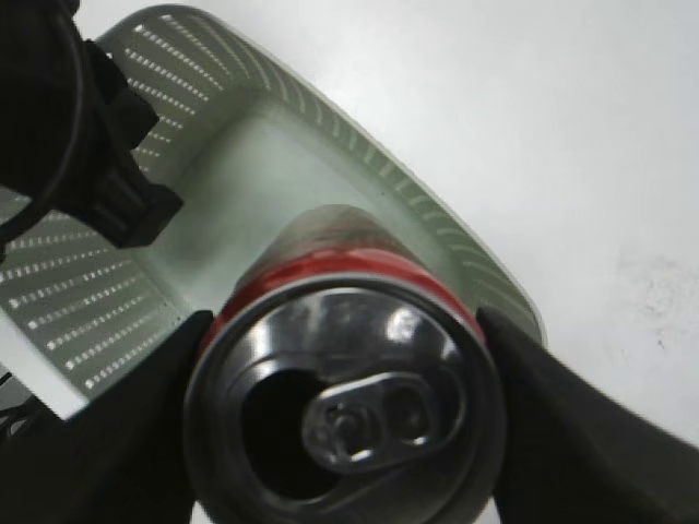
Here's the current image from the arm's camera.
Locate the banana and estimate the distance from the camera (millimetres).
I can't tell, because I don't see any banana.
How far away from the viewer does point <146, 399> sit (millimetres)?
The camera is 83 millimeters from point <146, 399>.
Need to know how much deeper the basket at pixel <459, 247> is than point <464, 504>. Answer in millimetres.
194 millimeters more distance.
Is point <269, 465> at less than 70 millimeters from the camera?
no
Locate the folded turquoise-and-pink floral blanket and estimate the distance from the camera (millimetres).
I'd need a view that shows the folded turquoise-and-pink floral blanket, and this one doesn't.
